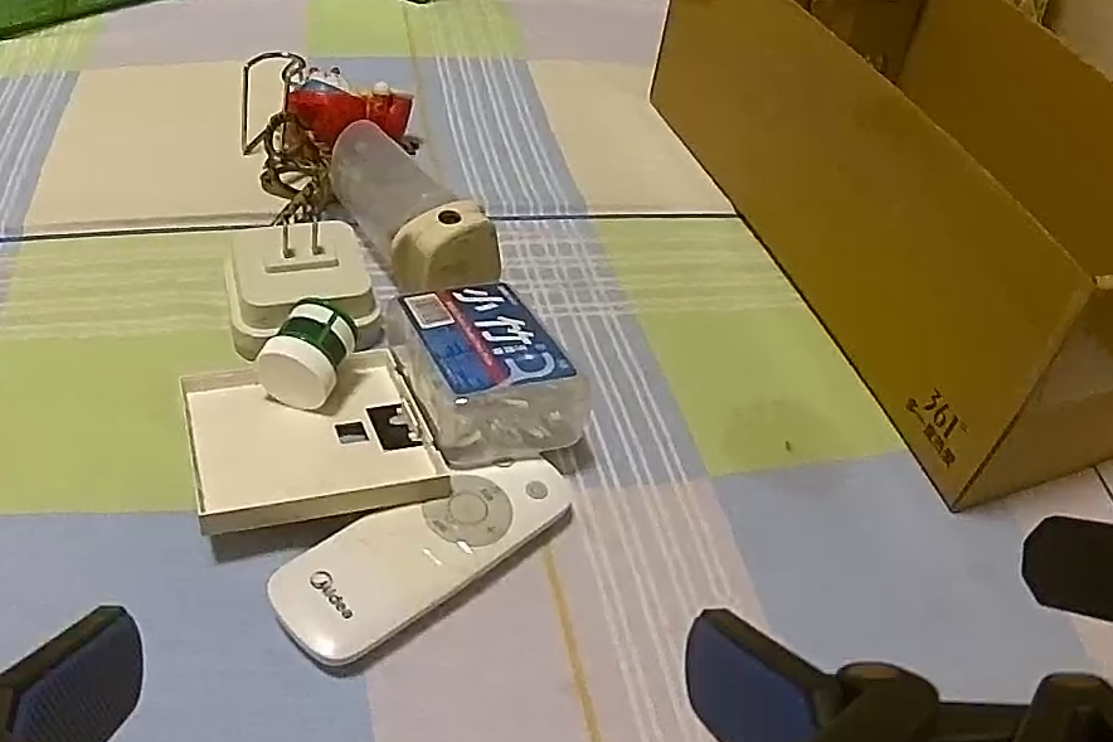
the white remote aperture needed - 3.7 cm
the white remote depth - 31.0 cm
